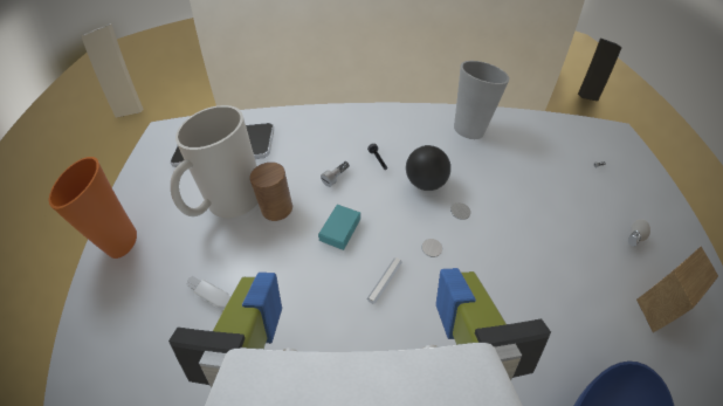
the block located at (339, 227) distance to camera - 32.6 cm
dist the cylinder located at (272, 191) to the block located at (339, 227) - 8.0 cm
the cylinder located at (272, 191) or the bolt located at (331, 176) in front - the cylinder
